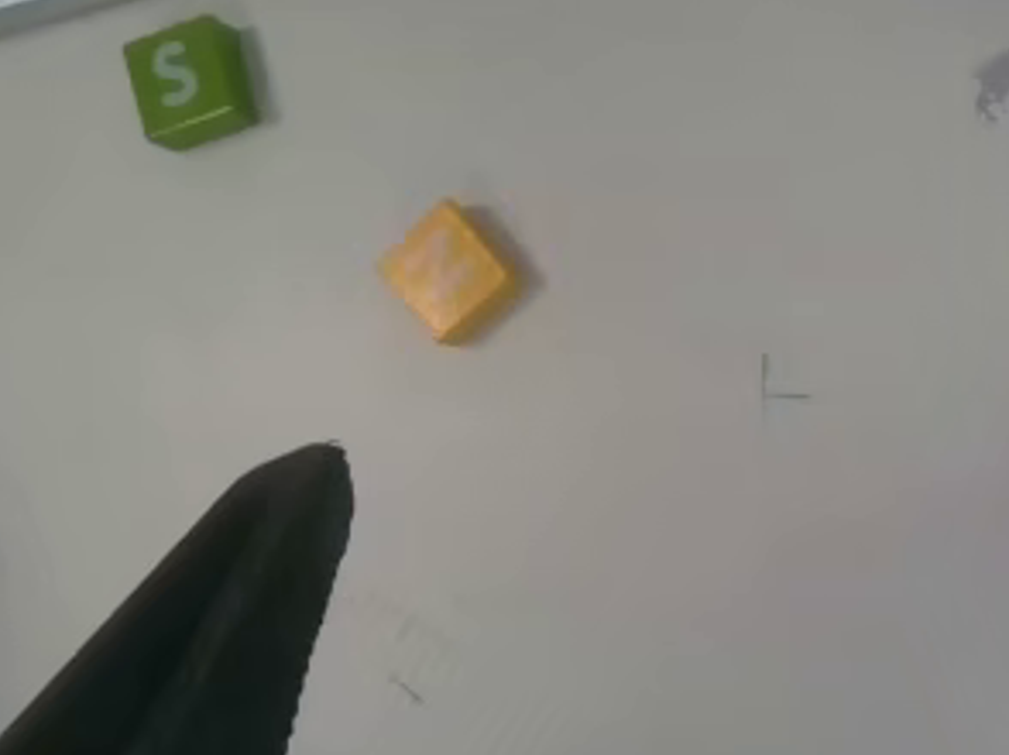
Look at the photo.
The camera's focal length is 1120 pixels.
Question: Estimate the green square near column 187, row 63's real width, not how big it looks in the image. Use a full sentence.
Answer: The width across the green square near column 187, row 63 works out to 3.3 cm.

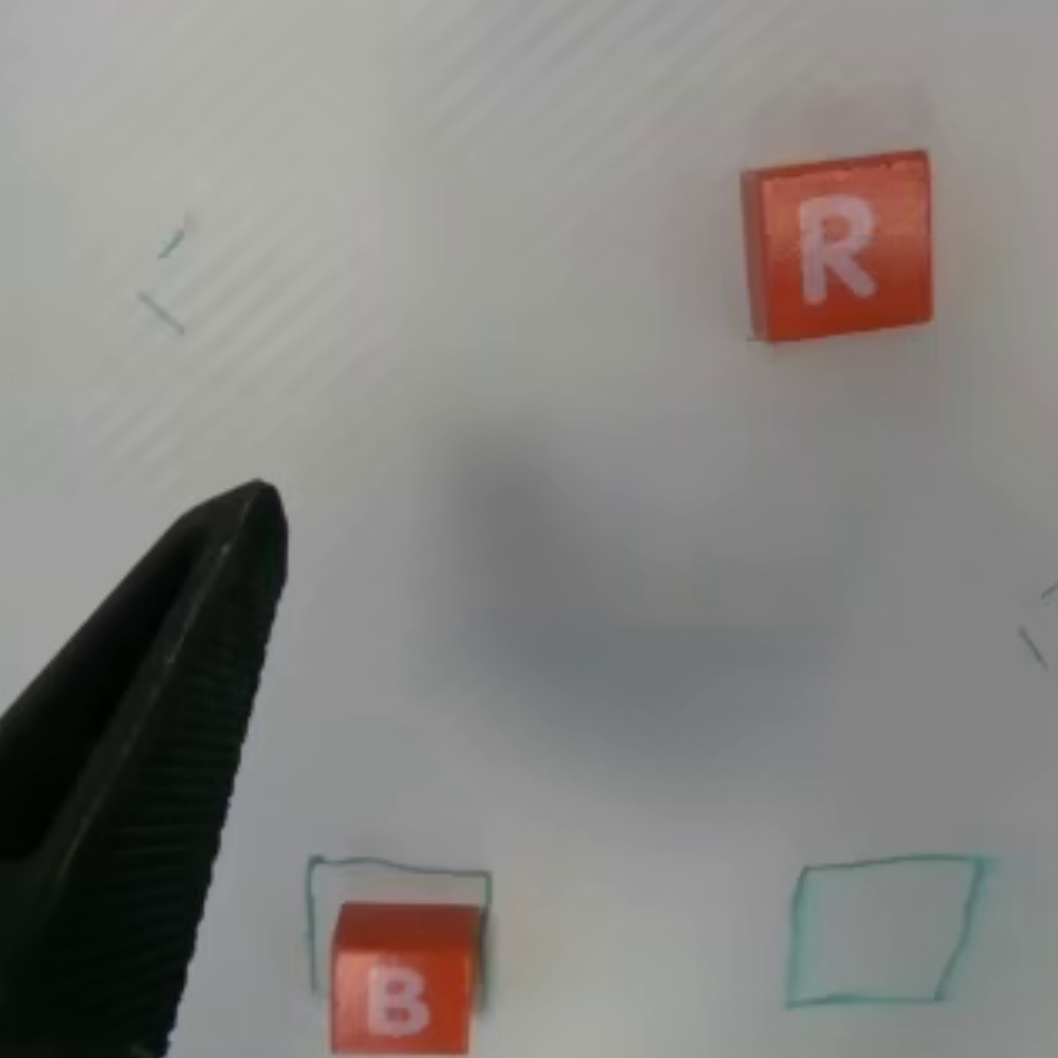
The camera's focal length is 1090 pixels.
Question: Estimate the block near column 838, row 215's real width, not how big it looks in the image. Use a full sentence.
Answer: The width across the block near column 838, row 215 works out to 3.0 cm.

